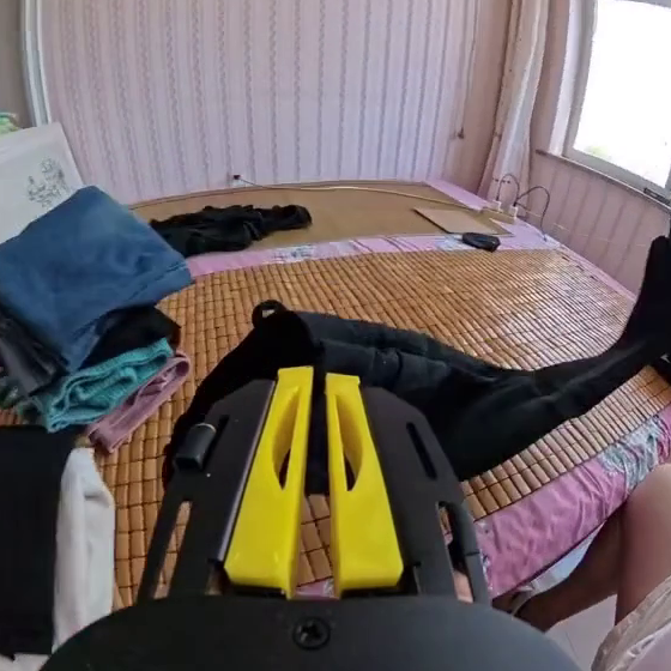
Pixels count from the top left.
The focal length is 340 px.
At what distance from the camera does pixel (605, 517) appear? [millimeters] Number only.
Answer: 559
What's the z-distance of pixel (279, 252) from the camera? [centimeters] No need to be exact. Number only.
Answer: 138
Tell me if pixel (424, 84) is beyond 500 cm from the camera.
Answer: no
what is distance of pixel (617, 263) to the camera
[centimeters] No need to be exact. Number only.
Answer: 194
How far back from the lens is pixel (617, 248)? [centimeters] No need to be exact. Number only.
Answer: 192
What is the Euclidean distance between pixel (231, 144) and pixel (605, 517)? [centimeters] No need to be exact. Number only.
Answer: 272
